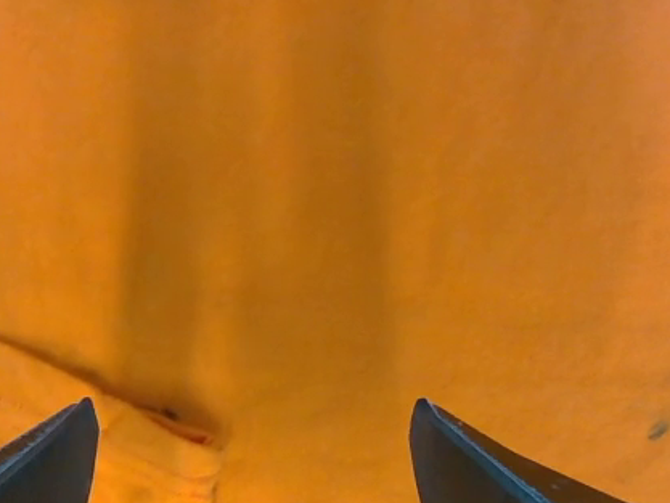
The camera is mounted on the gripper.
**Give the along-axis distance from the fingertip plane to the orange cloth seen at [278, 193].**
5.4 centimeters.

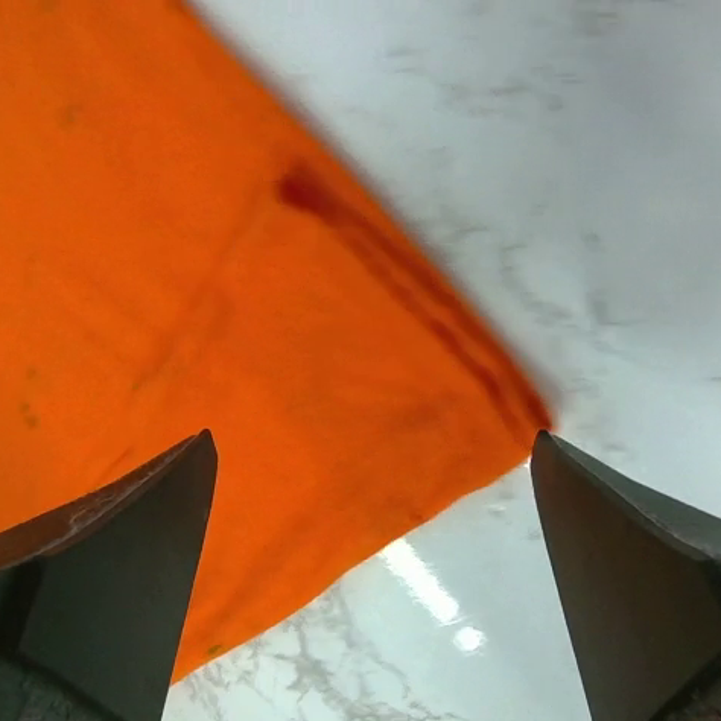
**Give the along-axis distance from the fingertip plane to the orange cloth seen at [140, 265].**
12.0 centimeters.

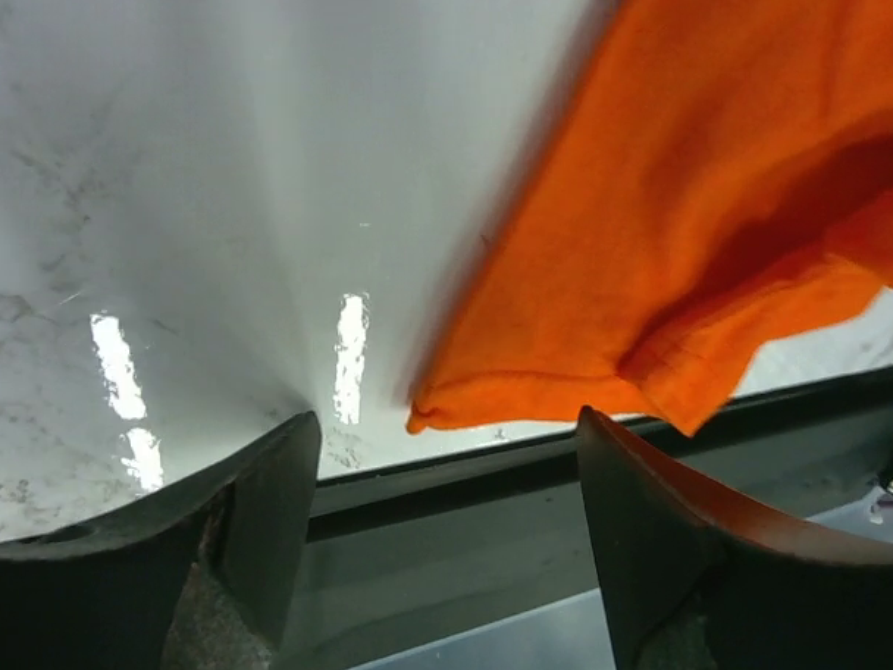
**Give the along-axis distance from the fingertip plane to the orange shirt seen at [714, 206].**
3.4 centimeters.

